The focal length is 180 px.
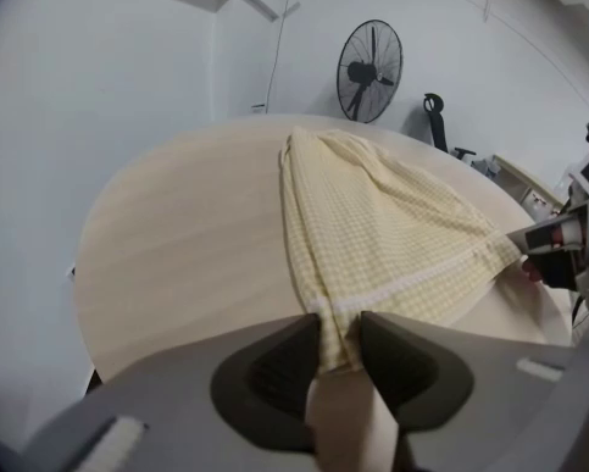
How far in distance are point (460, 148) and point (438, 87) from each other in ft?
2.216

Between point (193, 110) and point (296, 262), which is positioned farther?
point (193, 110)

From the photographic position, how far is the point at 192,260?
15.1cm

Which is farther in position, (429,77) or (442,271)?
(429,77)

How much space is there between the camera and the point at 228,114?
114.1 centimetres

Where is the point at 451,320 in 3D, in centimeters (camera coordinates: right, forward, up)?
(11.9, 10.4, -7.0)

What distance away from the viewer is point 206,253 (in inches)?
6.20

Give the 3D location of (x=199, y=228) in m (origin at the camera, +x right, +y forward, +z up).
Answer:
(-0.094, 0.178, 0.006)

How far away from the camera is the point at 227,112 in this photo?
3.692 feet

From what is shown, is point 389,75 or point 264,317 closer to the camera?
point 264,317

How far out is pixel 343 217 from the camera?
0.161 meters

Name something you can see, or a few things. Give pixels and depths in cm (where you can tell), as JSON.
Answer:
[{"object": "standing fan", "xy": [368, 61], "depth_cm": 88.5}, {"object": "white wall", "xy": [109, 99]}]

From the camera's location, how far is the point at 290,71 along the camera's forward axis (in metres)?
1.298

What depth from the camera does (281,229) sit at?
0.586 feet

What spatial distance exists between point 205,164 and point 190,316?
0.250 metres

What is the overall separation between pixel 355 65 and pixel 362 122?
455 mm

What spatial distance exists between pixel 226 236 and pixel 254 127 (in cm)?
43.8

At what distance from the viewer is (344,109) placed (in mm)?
1035
